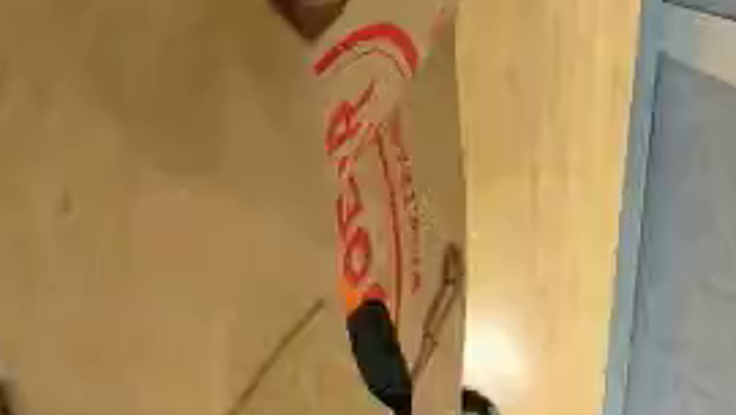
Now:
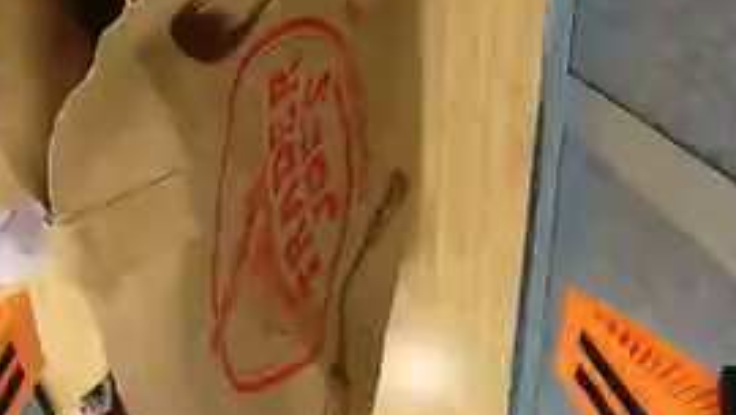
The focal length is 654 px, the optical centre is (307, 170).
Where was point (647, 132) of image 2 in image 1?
out of view
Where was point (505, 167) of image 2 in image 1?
[606, 94]
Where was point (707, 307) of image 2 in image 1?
out of view
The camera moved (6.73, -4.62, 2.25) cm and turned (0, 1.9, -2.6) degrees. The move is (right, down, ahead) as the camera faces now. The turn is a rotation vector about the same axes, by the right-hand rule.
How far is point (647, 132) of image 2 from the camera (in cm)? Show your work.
Match in image 1: out of view, so can't triangulate
Depth by eye ≈ 37.1 cm
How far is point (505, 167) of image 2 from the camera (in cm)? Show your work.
Match in image 1: (606, 94)
Lens distortion: small
With the camera's turn undone = (606, 94) rotated by (0, -1.9, 2.6) degrees = (583, 108)
Disparity in x = 583 - 505 = 78 px
Pixels from centre = 583 - 307 = 276 px
Depth = (focal length × move right - pixels from centre × move ahead) / disparity = (654 × 6.73 - 276 × 2.25) / 78 = (4401.42 - 621) / 78 = 3780.42 / 78 = 48.5 cm
